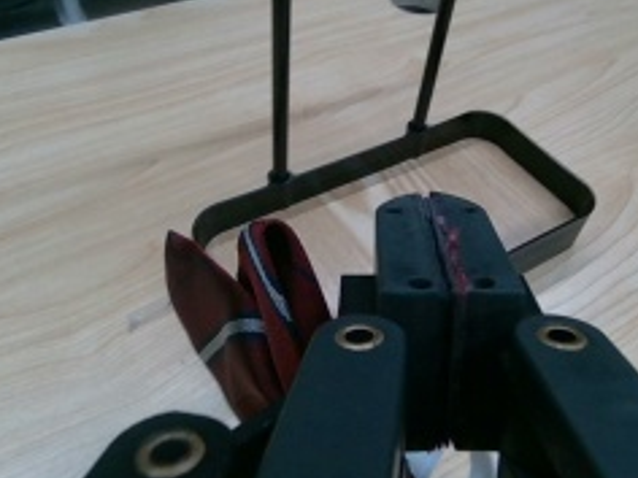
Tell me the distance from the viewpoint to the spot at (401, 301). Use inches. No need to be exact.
3 inches
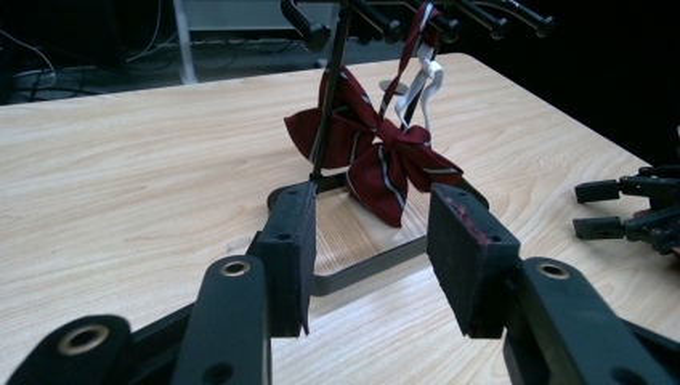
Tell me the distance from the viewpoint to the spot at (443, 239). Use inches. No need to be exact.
4 inches
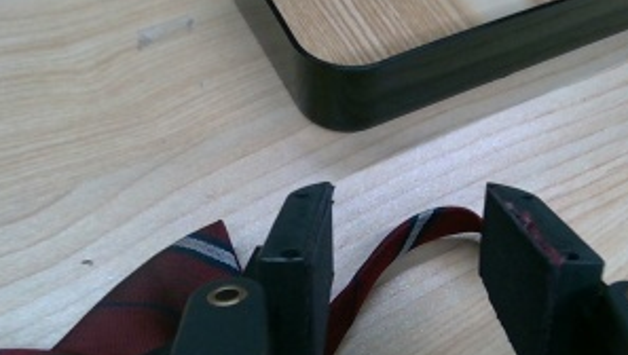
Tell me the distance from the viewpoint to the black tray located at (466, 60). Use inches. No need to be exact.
6 inches
